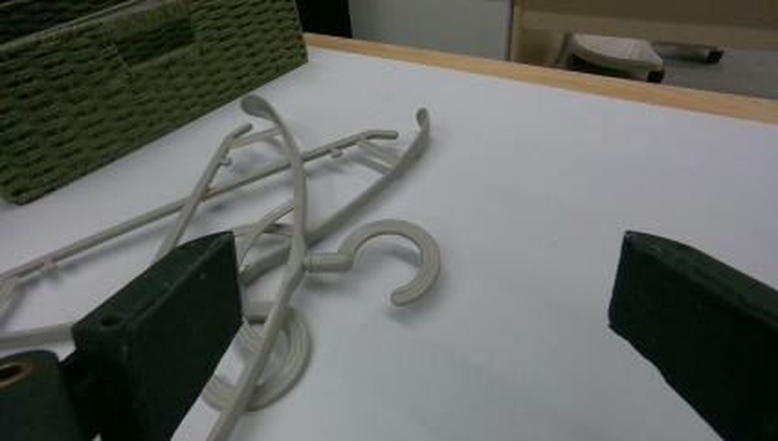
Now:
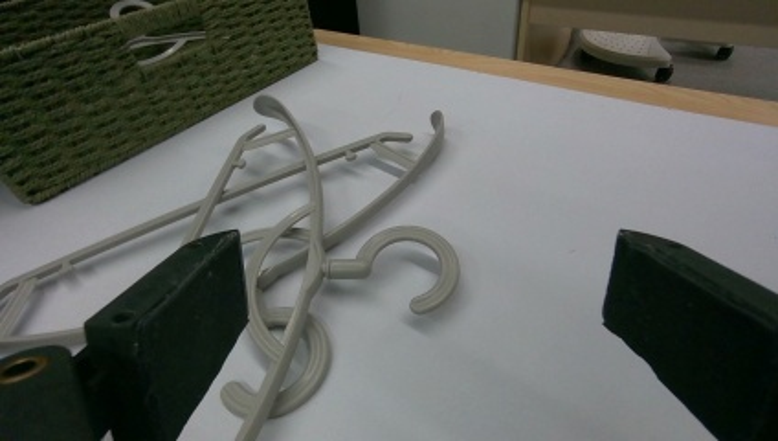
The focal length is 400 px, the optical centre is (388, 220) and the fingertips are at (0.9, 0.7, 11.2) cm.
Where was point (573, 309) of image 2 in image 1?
[561, 304]
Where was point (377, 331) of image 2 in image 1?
[357, 324]
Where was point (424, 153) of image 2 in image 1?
[409, 149]
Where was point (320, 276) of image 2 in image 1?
[301, 270]
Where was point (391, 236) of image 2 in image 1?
[373, 229]
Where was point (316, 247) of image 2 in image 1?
[298, 241]
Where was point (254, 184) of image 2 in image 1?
[238, 182]
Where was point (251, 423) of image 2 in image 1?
[227, 415]
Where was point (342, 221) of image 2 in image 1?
[325, 216]
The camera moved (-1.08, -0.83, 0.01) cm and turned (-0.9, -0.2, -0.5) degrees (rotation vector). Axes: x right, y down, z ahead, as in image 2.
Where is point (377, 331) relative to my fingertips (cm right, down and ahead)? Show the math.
Same point in image 1: (357, 324)
Lens distortion: small
Without the rotation = (357, 324) rotated by (0.9, 0.2, 0.5) degrees = (358, 317)
Disparity in x = 358 − 377 = -19 px
Pixels from centre = 358 − 388 = -30 px
Depth = (focal length × move right − pixels from centre × move ahead) / disparity = (400 × (-1.08) − (-30) × 0.01) / (-19) = (-432 − (-0.3)) / (-19) = -431.7 / (-19) = 22.7 cm
Right of the camera = (x − centre x) × depth / focal length = (377 − 388) × 22.7 / 400 = -0.6 cm
Down from the camera = (y − centre y) × depth / focal length = (331 − 220) × 22.7 / 400 = 6.3 cm
From the fingertips = (right, down, depth) − fingertips = (-0.6, 6.3, 22.7) − (0.9, 0.7, 11.2) = (-1.5, 5.6, 11.5) cm
Between the fingers? no
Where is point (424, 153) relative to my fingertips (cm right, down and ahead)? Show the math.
Same point in image 1: (409, 149)
Lens distortion: small
Without the rotation = (409, 149) rotated by (0.9, 0.2, 0.5) degrees = (411, 143)
Disparity in x = 411 − 424 = -13 px
Pixels from centre = 411 − 388 = 23 px
Depth = (focal length × move right − pixels from centre × move ahead) / disparity = (400 × (-1.08) − 23 × 0.01) / (-13) = (-432 − 0.23) / (-13) = -432.23 / (-13) = 33.2 cm
Right of the camera = (x − centre x) × depth / focal length = (424 − 388) × 33.2 / 400 = 3.0 cm
Down from the camera = (y − centre y) × depth / focal length = (153 − 220) × 33.2 / 400 = -5.6 cm
From the fingertips = (right, down, depth) − fingertips = (3.0, -5.6, 33.2) − (0.9, 0.7, 11.2) = (2.1, -6.3, 22.0) cm
Between the fingers? no
